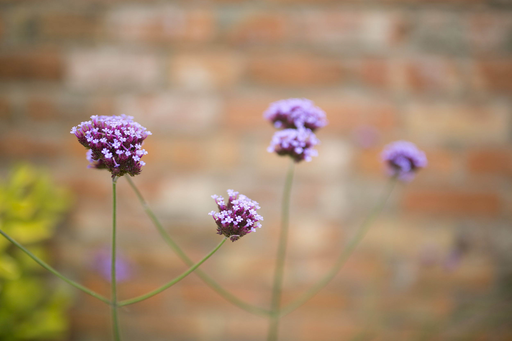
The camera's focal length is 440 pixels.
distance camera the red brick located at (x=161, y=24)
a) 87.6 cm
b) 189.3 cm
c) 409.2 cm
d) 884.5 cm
a)
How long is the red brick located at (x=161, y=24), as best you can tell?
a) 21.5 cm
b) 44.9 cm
a)
